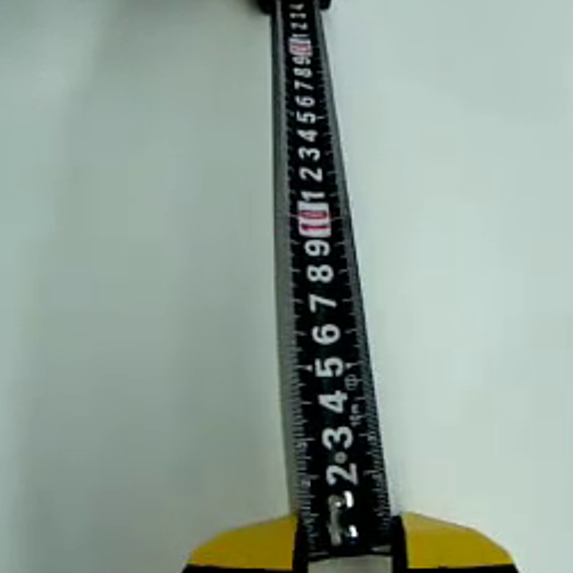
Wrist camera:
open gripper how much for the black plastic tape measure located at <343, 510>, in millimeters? 24 mm
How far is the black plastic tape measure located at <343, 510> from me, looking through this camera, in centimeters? 11.4 cm
